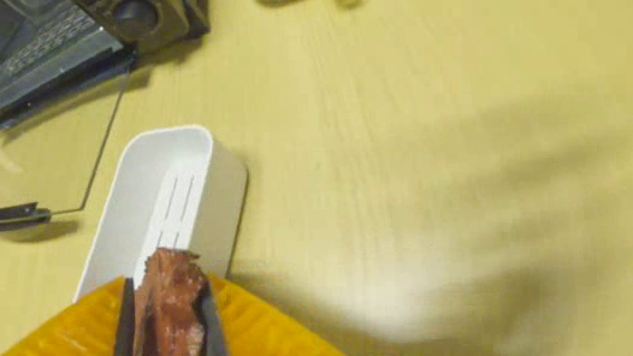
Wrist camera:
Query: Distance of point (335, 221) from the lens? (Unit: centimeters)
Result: Maybe 20 cm.
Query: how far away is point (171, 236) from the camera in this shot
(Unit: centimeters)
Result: 22 cm, roughly.
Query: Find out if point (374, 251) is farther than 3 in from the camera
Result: yes
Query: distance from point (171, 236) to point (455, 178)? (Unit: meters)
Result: Best guess: 0.16 m.
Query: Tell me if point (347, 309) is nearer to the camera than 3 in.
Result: no
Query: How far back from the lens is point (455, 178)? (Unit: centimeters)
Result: It's about 18 cm away.
